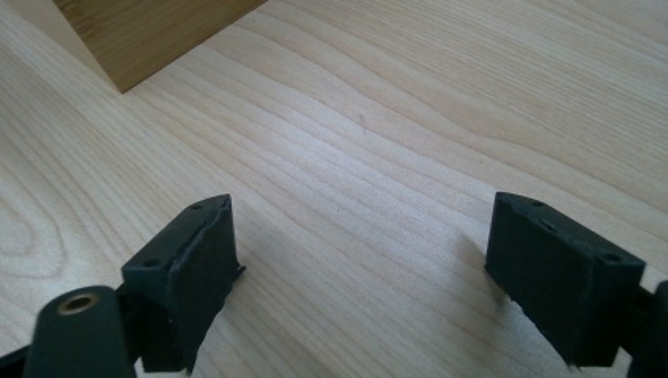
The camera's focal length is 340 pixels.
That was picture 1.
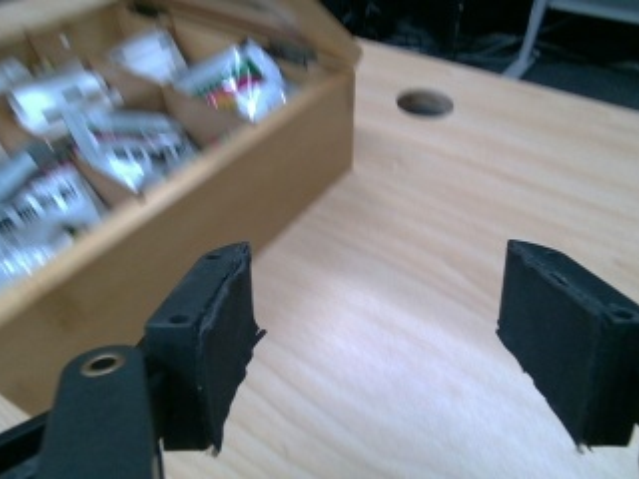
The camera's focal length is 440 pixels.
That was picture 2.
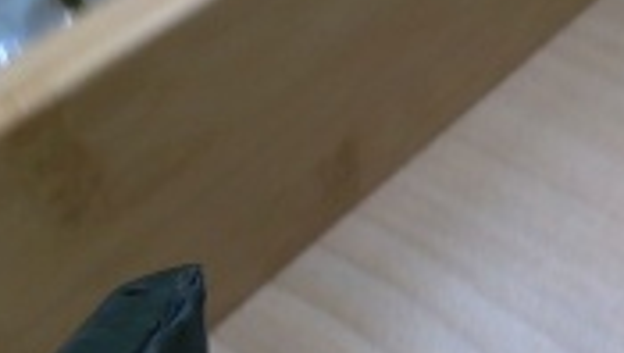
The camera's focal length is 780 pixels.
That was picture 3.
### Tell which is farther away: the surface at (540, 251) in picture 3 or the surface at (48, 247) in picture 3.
The surface at (540, 251) in picture 3

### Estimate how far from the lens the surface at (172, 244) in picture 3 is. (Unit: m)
About 0.146 m

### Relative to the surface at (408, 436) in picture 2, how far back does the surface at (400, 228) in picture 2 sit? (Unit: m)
About 0.085 m

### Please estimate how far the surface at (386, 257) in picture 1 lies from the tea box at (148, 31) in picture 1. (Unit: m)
About 0.121 m

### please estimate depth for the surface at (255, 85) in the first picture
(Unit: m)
About 0.139 m

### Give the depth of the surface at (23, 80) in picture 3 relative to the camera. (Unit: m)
About 0.114 m

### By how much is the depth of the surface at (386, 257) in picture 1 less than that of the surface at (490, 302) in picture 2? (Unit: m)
0.127 m

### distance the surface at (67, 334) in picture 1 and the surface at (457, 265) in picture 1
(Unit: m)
About 0.093 m

